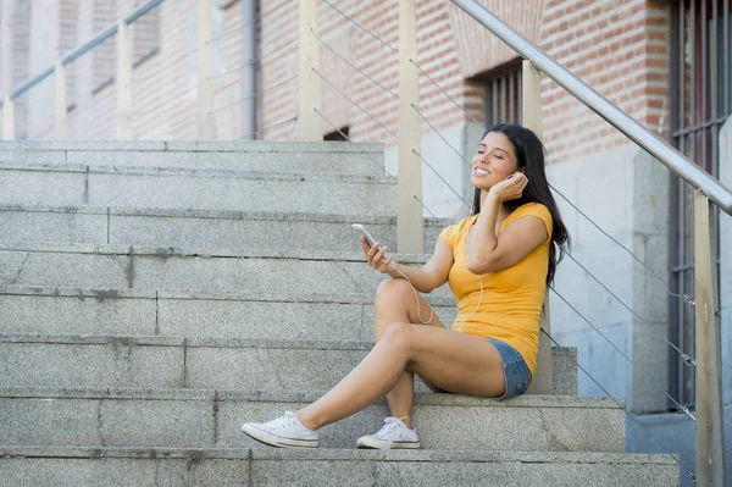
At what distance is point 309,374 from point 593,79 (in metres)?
4.37

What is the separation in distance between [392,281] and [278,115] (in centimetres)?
1011

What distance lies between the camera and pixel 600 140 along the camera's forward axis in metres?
10.1

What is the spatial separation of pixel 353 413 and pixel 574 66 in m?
5.23

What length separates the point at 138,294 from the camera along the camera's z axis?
661 cm

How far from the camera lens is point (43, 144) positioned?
9.21 metres

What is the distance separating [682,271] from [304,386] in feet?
12.0

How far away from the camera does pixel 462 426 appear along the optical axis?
5956 mm

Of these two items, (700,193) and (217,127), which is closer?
(700,193)

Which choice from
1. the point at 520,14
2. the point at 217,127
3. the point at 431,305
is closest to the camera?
the point at 431,305

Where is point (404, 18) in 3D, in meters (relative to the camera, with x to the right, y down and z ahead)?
(0.16, -0.92, 7.56)

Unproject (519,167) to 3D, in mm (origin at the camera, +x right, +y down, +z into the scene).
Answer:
(527, -260, 6325)

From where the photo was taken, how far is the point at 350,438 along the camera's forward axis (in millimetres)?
6010

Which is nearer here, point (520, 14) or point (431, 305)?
point (431, 305)

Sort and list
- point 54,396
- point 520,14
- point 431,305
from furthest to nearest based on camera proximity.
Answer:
point 520,14
point 431,305
point 54,396

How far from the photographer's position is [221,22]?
1791 centimetres

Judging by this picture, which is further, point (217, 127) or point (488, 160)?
point (217, 127)

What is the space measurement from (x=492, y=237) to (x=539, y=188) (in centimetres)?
39

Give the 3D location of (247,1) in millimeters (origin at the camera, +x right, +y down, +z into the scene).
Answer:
(-1100, -2235, 17013)

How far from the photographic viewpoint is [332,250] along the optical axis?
7404mm

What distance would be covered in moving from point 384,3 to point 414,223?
612 cm

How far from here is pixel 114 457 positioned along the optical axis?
538 cm

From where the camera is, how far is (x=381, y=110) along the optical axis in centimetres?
1342
